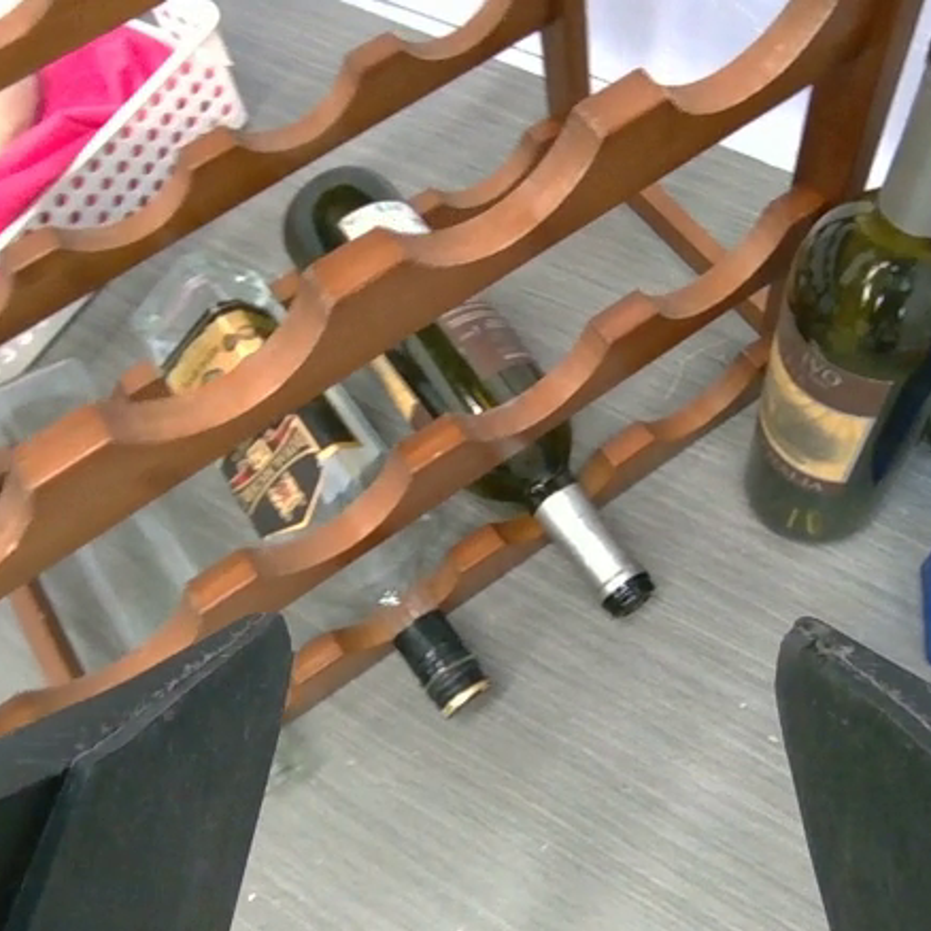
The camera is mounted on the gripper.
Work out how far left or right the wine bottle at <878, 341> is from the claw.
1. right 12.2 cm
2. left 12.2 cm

1

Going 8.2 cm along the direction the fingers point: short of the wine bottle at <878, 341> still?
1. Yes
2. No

1

